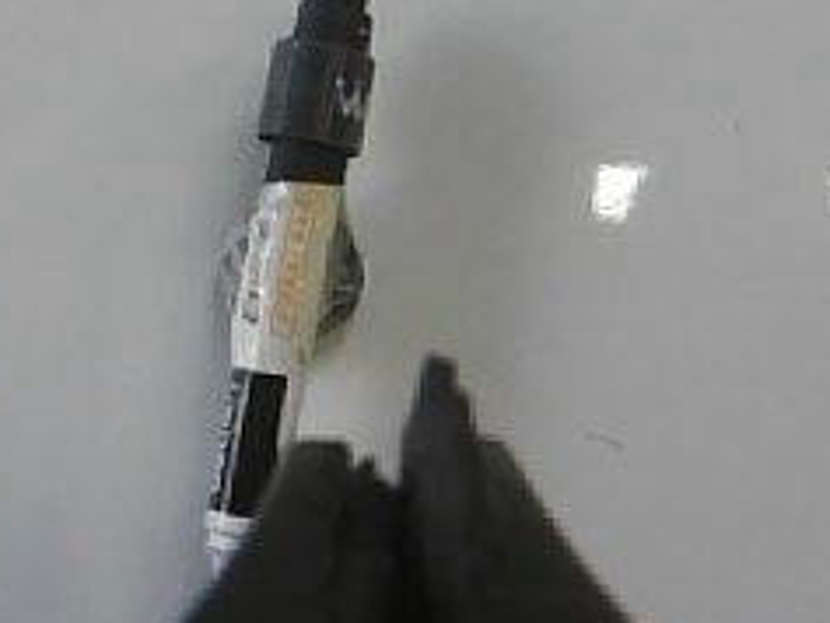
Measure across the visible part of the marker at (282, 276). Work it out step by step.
Real span ≈ 1.9 cm
Edge pixels: (240, 270), (333, 284)
Span in the image = √((333 - 240)² + (284 - 270)²) = 94 px
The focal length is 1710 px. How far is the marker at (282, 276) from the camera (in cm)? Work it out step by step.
Depth = focal length · real span / span in the image = 1710 · 1.9 / 94 = 34.6 cm
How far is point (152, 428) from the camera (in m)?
0.366
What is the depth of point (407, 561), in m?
0.114
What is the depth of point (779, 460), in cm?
35.9
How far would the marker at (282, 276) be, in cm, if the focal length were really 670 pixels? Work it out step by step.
Depth = focal length · real span / span in the image = 670 · 1.9 / 94 = 13.5 cm
